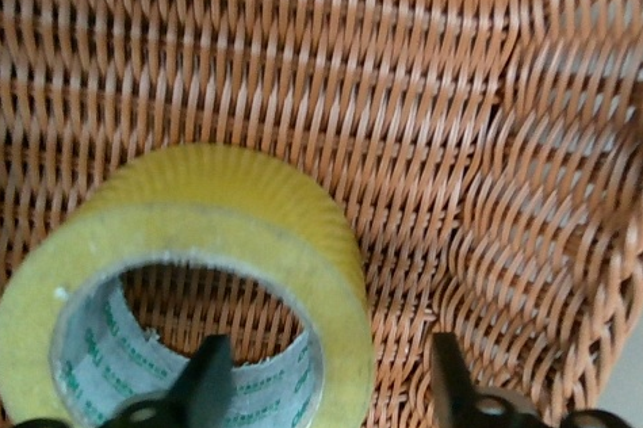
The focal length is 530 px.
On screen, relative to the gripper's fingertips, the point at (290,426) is lower.
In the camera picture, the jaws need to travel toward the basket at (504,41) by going up.
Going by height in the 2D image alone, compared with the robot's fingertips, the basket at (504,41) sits higher.
